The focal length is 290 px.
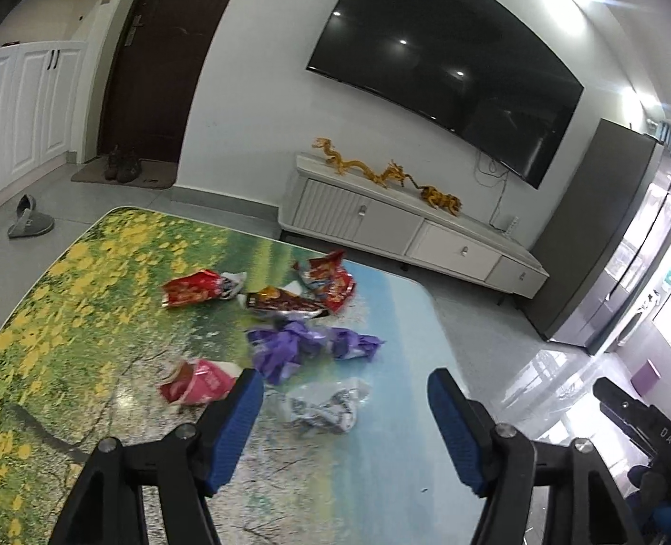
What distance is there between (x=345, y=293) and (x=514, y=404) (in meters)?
1.152

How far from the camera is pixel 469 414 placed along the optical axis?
3.00 inches

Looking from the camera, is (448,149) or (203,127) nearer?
(203,127)

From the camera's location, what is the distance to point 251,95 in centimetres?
117.6

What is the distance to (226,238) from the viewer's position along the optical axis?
43.4cm

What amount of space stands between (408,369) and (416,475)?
14.0cm

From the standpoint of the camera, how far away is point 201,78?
3.544 feet

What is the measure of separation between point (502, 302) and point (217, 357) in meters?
2.036

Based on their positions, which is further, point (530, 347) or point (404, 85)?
point (530, 347)

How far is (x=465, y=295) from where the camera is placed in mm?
1714

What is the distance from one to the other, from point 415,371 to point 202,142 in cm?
144.5

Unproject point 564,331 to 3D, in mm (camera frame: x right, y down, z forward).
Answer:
(1671, 398, 1621)

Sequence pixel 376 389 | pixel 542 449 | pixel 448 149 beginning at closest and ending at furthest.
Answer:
pixel 542 449 < pixel 376 389 < pixel 448 149

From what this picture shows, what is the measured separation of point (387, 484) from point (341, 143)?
1438mm

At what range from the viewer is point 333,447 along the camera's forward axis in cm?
22.6

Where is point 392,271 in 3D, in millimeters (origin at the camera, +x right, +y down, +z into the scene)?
(311, -9, 1592)

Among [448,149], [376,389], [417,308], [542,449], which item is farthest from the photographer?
[448,149]

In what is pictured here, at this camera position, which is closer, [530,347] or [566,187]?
[530,347]

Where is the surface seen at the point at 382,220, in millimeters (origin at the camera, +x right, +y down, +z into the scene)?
(213, -243, 1325)

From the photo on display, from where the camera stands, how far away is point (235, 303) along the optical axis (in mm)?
332

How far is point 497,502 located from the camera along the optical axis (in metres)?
0.042

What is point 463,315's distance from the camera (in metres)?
1.508

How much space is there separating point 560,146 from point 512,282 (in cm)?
107.0
